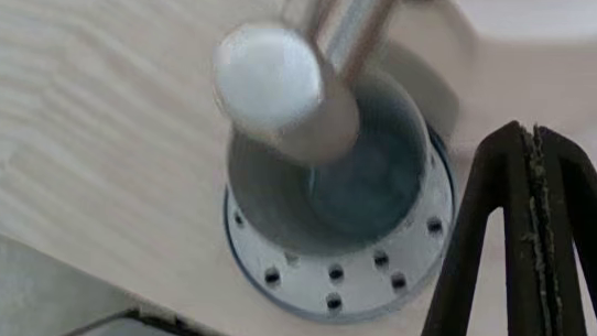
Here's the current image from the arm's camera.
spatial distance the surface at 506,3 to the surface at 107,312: 113.4 centimetres
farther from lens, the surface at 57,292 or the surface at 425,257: the surface at 57,292
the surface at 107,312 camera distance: 122.5 centimetres
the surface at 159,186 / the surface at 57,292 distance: 87.9 centimetres
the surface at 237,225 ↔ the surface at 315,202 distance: 11.4 centimetres
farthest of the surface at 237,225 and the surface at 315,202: the surface at 237,225
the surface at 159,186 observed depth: 43.7 centimetres
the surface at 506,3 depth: 18.3 centimetres
